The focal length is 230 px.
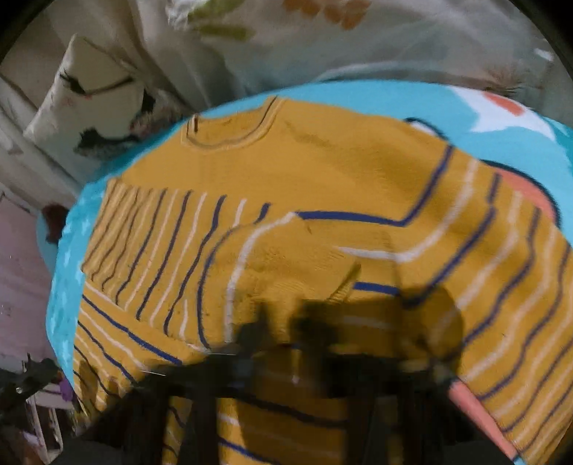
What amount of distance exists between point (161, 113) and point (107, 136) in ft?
0.289

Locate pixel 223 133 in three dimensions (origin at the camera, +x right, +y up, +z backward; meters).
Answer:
(-0.063, 0.101, -0.204)

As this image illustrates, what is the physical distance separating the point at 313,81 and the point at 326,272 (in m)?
0.190

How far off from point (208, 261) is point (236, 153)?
0.314ft

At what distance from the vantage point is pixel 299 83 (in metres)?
0.199

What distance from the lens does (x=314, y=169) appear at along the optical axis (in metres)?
0.148

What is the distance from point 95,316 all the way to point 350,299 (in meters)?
0.279

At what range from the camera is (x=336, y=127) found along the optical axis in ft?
0.473

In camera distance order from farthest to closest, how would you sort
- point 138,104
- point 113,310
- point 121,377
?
point 138,104, point 113,310, point 121,377

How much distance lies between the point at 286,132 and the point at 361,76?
0.323 feet

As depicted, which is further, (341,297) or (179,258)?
(179,258)

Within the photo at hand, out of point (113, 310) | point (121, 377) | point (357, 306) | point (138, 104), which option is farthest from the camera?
point (138, 104)

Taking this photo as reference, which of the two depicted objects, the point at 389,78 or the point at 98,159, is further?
the point at 98,159

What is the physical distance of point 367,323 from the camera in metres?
0.104

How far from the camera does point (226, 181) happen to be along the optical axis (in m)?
0.174

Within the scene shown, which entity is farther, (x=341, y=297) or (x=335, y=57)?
(x=335, y=57)

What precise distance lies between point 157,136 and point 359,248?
331 mm

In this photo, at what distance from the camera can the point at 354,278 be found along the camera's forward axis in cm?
11.5

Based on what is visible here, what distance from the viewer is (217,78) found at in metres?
0.242

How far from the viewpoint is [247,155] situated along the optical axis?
0.177 metres

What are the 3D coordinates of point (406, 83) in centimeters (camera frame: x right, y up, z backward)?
(11.6, 14.7, -16.0)

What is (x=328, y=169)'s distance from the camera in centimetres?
14.3

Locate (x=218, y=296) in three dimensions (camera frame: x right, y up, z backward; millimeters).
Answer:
(-44, -41, -136)
